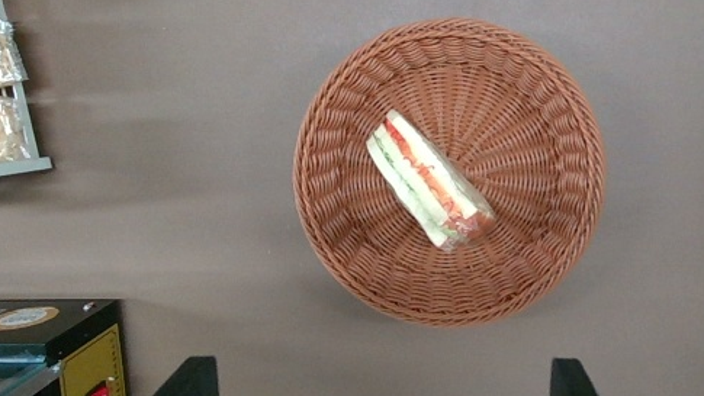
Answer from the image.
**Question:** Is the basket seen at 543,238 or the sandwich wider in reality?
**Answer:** The basket.

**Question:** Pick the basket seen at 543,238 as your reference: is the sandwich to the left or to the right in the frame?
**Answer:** Left.

